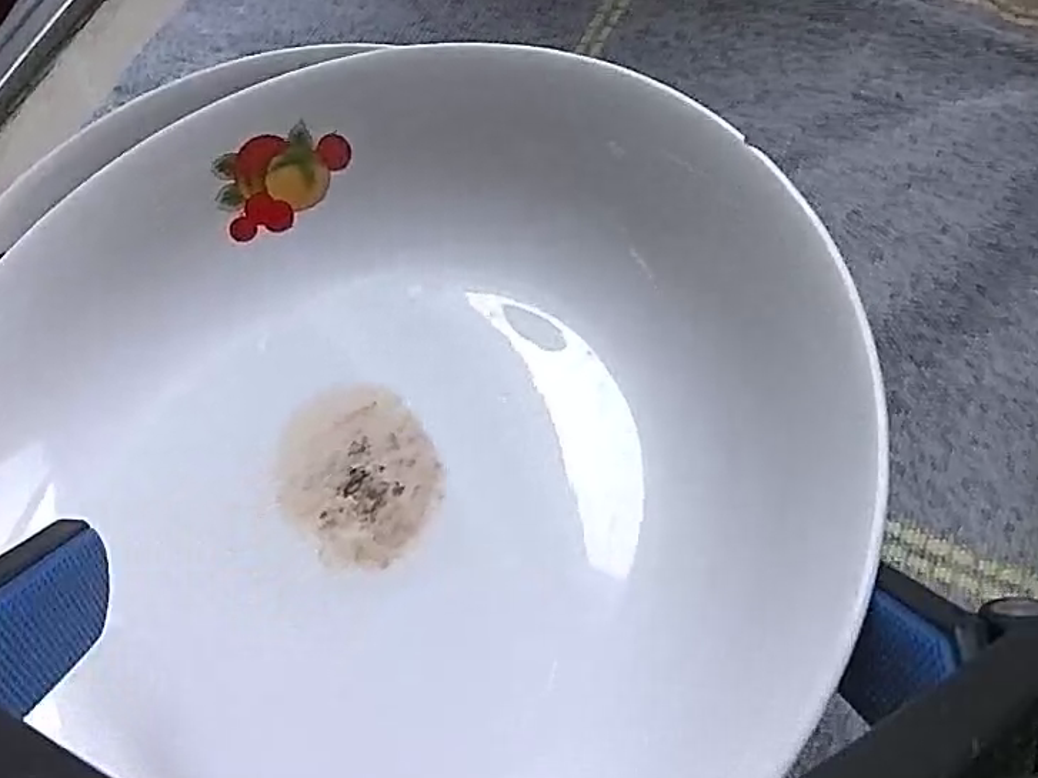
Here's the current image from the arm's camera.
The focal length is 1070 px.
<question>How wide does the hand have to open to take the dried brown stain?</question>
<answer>I'd estimate 0.03 m.</answer>
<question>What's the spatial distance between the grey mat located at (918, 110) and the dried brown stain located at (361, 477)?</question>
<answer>I get 0.15 m.</answer>
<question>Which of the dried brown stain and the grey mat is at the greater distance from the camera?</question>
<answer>Probably the grey mat.</answer>
